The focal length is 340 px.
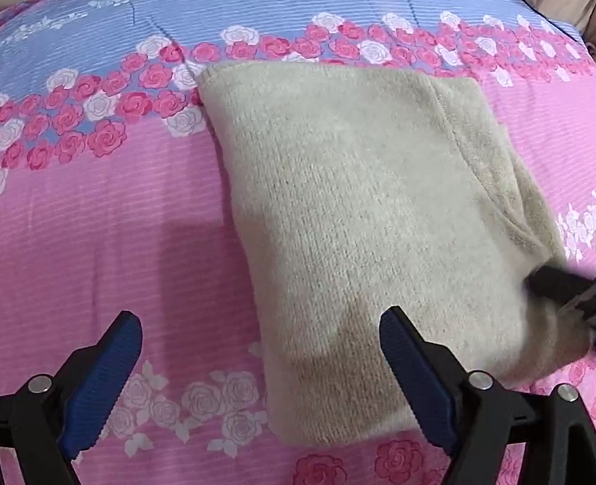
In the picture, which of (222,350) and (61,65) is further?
(61,65)

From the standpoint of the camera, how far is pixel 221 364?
0.210 meters

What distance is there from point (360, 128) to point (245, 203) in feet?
0.295

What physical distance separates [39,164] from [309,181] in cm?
23.4

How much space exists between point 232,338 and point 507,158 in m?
0.242

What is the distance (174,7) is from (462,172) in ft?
1.137

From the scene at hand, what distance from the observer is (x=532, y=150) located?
1.044 ft

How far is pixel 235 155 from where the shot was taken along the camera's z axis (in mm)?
209

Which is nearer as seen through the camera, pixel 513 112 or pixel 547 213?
pixel 547 213

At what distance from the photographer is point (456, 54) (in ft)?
1.138

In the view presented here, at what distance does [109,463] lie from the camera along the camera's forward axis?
0.567ft

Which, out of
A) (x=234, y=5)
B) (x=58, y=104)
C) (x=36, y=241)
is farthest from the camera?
(x=234, y=5)

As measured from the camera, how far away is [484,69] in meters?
0.346

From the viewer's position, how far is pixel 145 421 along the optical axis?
18.9 centimetres

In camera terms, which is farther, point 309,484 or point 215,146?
point 215,146

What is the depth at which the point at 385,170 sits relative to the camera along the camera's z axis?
0.659ft

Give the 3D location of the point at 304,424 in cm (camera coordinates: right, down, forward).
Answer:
(0.6, 8.9, 15.2)

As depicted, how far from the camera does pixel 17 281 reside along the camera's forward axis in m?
0.198

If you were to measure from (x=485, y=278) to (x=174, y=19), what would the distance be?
0.378 m

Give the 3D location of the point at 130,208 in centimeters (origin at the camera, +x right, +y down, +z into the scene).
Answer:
(-12.3, -2.5, 23.2)

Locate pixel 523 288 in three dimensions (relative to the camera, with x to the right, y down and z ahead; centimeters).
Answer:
(15.0, 3.2, 19.1)

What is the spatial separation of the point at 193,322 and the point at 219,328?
1.7cm

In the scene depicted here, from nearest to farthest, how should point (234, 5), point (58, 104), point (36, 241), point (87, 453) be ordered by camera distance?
point (87, 453) < point (36, 241) < point (58, 104) < point (234, 5)
